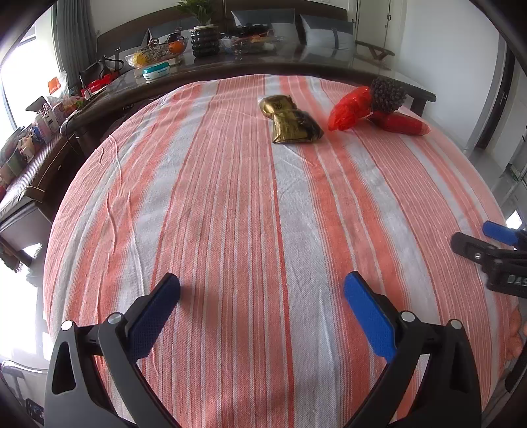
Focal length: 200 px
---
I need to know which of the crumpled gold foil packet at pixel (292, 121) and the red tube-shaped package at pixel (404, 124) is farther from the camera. The red tube-shaped package, it's more distant.
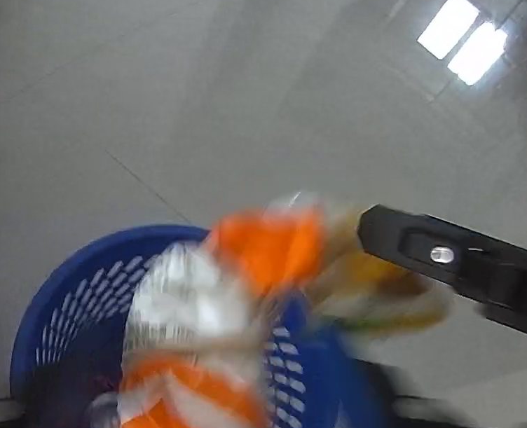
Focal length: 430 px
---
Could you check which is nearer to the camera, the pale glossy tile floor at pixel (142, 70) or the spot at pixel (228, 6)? The pale glossy tile floor at pixel (142, 70) is nearer.
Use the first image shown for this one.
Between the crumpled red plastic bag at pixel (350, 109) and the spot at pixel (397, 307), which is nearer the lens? The spot at pixel (397, 307) is closer.
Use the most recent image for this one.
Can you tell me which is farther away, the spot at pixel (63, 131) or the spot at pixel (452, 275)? That's the spot at pixel (63, 131).
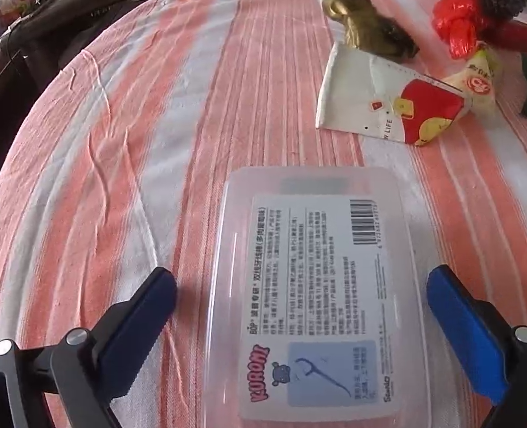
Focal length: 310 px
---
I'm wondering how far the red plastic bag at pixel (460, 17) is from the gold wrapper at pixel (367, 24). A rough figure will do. roughly 3 inches
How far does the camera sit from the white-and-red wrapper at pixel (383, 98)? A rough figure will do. 5 inches or so.
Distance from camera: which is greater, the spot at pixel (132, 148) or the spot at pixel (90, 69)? The spot at pixel (90, 69) sits farther back.
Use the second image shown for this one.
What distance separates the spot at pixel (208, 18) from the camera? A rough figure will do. 38 inches, roughly.
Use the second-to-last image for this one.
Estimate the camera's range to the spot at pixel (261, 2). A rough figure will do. Looks like 44 inches.
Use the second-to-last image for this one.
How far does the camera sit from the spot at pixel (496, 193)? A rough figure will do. That's 45 inches.
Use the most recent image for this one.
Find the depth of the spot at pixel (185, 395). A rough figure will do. That's 4 inches.
